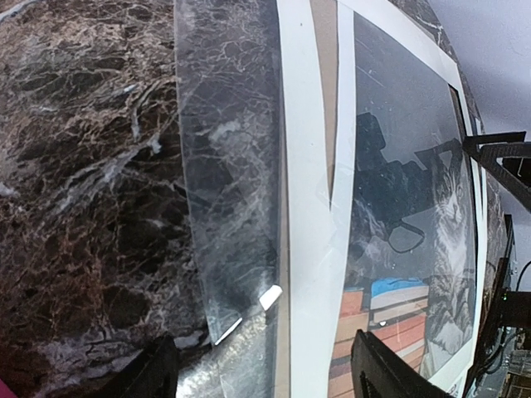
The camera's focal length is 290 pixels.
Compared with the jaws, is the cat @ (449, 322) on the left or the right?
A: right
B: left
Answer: A
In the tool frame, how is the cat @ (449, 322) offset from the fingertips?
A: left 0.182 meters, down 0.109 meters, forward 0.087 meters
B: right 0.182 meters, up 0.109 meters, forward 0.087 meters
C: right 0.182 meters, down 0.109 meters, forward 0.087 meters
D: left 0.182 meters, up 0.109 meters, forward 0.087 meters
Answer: C
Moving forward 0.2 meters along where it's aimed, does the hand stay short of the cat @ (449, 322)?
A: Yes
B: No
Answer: B
